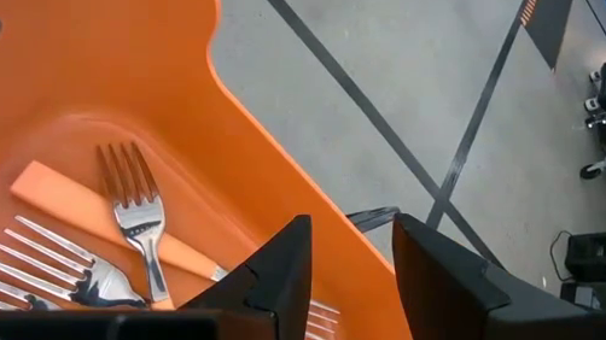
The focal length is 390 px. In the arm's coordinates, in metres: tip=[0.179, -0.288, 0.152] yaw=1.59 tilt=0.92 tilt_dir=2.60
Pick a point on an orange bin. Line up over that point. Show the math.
Orange bin: pixel (89, 74)
Where the gripper would land: (188, 272)
Offset right in the picture ≈ -0.071 m
Offset up in the picture ≈ 0.083 m
Picture right, in the arm's axes = (cos(yaw), sin(yaw)) = (cos(1.59), sin(1.59)) = (-0.019, 1.000)
Picture up, in the arm's axes = (-sin(yaw), cos(yaw)) = (-1.000, -0.019)
Move = offset right × picture right + offset up × picture up = -0.071 × (-0.019, 1.000) + 0.083 × (-1.000, -0.019) = (-0.082, -0.073) m
Target = tip + move = (0.179, -0.288) + (-0.082, -0.073) = (0.097, -0.361) m
Distance to move = √((-0.082)² + (-0.073)²) = 0.110 m
Lined up to begin with (within 0.02 m)? 0.110 ≥ 0.02, so no
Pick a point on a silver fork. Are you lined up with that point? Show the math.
Silver fork: pixel (138, 207)
Where the gripper would land: (188, 272)
Offset right in the picture ≈ -0.033 m
Offset up in the picture ≈ 0.032 m
Picture right, in the arm's axes = (cos(yaw), sin(yaw)) = (cos(1.59), sin(1.59)) = (-0.019, 1.000)
Picture up, in the arm's axes = (-sin(yaw), cos(yaw)) = (-1.000, -0.019)
Move = offset right × picture right + offset up × picture up = -0.033 × (-0.019, 1.000) + 0.032 × (-1.000, -0.019) = (-0.031, -0.034) m
Target = tip + move = (0.179, -0.288) + (-0.031, -0.034) = (0.148, -0.322) m
Distance to move = √((-0.031)² + (-0.034)²) = 0.046 m
Lined up (within 0.02 m)? 0.046 ≥ 0.02, so no
